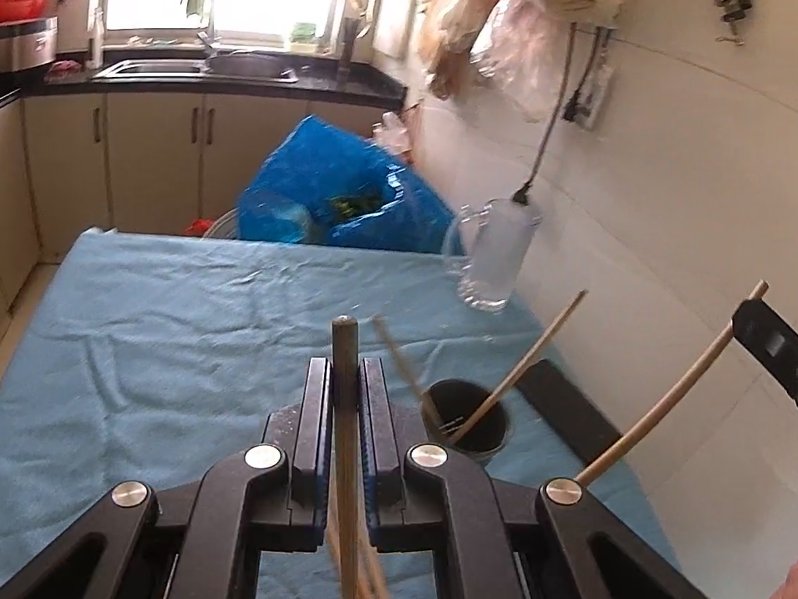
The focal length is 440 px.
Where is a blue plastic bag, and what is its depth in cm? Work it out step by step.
Position in the image: (320, 163)
Edges: (256, 176), (432, 189)
Apparent size = √((432 − 256)² + (189 − 176)²) = 176 px
Actual size ≈ 37.2 cm
Depth = focal length × actual size / apparent size = 440 × 37.2 / 176 = 93.0 cm
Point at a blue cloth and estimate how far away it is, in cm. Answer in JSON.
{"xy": [155, 358], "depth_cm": 43.4}
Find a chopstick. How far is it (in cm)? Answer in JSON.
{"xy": [504, 386], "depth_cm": 33.6}
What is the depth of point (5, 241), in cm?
120.6
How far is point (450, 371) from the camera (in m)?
0.504
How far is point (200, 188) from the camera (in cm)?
154.1
